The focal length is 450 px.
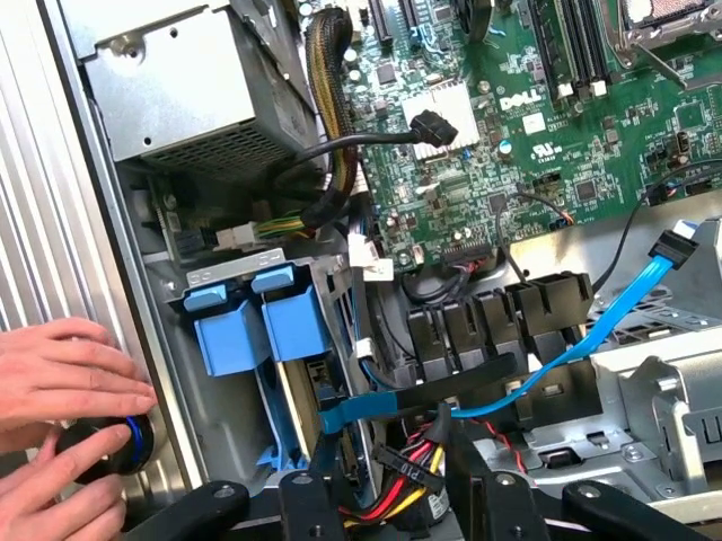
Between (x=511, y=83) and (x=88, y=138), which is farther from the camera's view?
(x=511, y=83)

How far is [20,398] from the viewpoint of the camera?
296mm

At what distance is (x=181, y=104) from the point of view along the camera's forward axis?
177 mm

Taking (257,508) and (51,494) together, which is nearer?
(257,508)

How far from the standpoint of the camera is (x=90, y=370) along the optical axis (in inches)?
12.89

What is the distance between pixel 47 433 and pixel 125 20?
1.007 ft

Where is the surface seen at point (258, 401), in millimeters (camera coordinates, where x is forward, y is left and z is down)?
(266, 61, 76)

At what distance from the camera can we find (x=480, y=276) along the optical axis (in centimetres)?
32.9

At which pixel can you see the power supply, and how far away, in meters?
(185, 97), 0.177 meters

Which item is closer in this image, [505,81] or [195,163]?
[195,163]

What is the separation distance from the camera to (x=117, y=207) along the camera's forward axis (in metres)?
0.181

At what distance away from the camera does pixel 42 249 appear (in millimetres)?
376

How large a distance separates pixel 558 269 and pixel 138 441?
347 mm

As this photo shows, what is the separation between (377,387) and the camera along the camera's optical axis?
0.242m

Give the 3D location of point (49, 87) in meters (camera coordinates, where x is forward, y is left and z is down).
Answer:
(0.363, 0.257, -0.156)

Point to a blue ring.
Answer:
(138, 437)

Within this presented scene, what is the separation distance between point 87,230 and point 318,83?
257 mm

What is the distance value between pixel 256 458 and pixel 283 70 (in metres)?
0.213

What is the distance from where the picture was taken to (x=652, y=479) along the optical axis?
0.642ft
